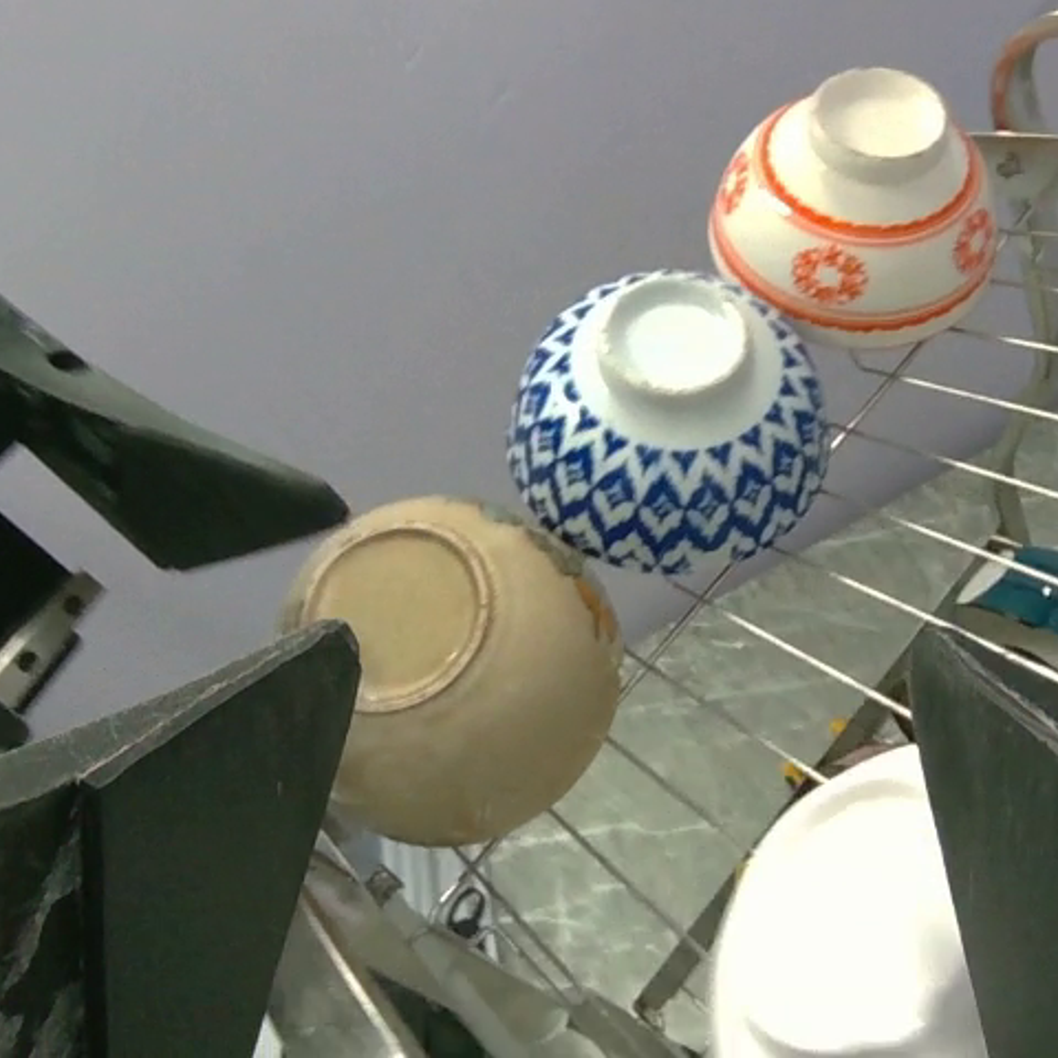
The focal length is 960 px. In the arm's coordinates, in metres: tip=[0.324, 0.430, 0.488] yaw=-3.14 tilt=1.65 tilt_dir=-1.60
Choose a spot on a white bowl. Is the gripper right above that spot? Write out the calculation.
White bowl: pixel (836, 970)
Going straight down, the gripper lands at: (795, 849)
Offset right in the picture ≈ 0.008 m
Offset up in the picture ≈ -0.028 m
Picture right, in the arm's axes = (cos(yaw), sin(yaw)) = (cos(-3.14), sin(-3.14)) = (-1.000, -0.002)
Picture up, in the arm's axes = (-sin(yaw), cos(yaw)) = (0.002, -1.000)
Move = offset right × picture right + offset up × picture up = 0.008 × (-1.000, -0.002) + (-0.028) × (0.002, -1.000) = (-0.008, 0.028) m
Goal = tip + move = (0.324, 0.430) + (-0.008, 0.028) = (0.316, 0.458) m
Distance to move = √((-0.008)² + 0.028²) = 0.029 m
Lined up (within 0.02 m)? 0.029 ≥ 0.02, so no
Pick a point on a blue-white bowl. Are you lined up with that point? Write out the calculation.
Blue-white bowl: pixel (668, 435)
Going straight down, the gripper lands at: (795, 849)
Offset right in the picture ≈ -0.026 m
Offset up in the picture ≈ 0.138 m
Picture right, in the arm's axes = (cos(yaw), sin(yaw)) = (cos(-3.14), sin(-3.14)) = (-1.000, -0.002)
Picture up, in the arm's axes = (-sin(yaw), cos(yaw)) = (0.002, -1.000)
Move = offset right × picture right + offset up × picture up = -0.026 × (-1.000, -0.002) + 0.138 × (0.002, -1.000) = (0.026, -0.138) m
Goal = tip + move = (0.324, 0.430) + (0.026, -0.138) = (0.350, 0.292) m
Distance to move = √(0.026² + (-0.138)²) = 0.140 m
Lined up (within 0.02 m)? 0.140 ≥ 0.02, so no
